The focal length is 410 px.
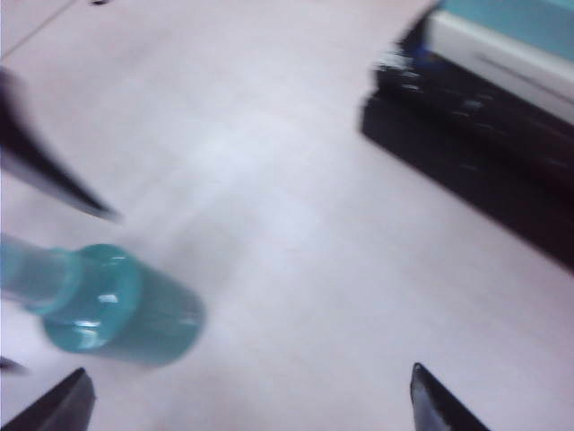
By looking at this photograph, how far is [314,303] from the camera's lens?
224 mm

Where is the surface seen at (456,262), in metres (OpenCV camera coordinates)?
(0.086, 0.026, 0.216)

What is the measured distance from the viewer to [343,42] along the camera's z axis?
29.9cm

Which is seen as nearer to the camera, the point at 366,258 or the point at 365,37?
the point at 366,258

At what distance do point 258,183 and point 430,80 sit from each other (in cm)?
11.8

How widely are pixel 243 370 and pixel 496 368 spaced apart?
125mm

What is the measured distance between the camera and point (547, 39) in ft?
0.54

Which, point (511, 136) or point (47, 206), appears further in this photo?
point (47, 206)

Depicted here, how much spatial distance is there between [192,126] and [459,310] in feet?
0.70

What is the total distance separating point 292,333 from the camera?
22.0 cm

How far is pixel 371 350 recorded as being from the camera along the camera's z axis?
0.681 feet

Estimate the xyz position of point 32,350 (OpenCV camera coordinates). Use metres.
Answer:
(-0.158, 0.083, 0.250)

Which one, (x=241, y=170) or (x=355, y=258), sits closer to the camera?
(x=355, y=258)

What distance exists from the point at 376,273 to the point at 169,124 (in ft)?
0.62

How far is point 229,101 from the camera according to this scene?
0.30 m

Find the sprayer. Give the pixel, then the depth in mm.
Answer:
(121,310), 172 mm

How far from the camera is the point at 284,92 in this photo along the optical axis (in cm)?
29.2

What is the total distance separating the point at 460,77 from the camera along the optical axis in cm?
20.2
